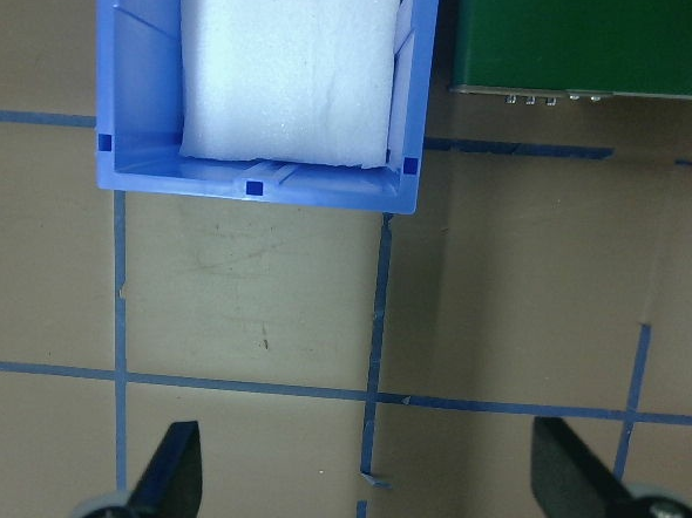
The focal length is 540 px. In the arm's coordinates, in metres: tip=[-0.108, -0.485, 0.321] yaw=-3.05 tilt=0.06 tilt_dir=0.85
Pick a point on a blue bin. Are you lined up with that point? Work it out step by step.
Blue bin: at (141, 77)
Going straight down, the gripper lands at: (351, 246)
Offset right in the image ≈ -0.142 m
Offset up in the image ≈ 0.136 m
Image right, in the arm's axes = (cos(yaw), sin(yaw)) = (cos(-3.05), sin(-3.05)) = (-0.996, -0.091)
Image up, in the arm's axes = (-sin(yaw), cos(yaw)) = (0.091, -0.996)
Move = offset right × image right + offset up × image up = -0.142 × (-0.996, -0.091) + 0.136 × (0.091, -0.996) = (0.154, -0.123) m
Target = tip + move = (-0.108, -0.485) + (0.154, -0.123) = (0.046, -0.608) m
Length of the move = √(0.154² + (-0.123)²) = 0.197 m
Lined up (within 0.02 m)? 0.197 ≥ 0.02, so no
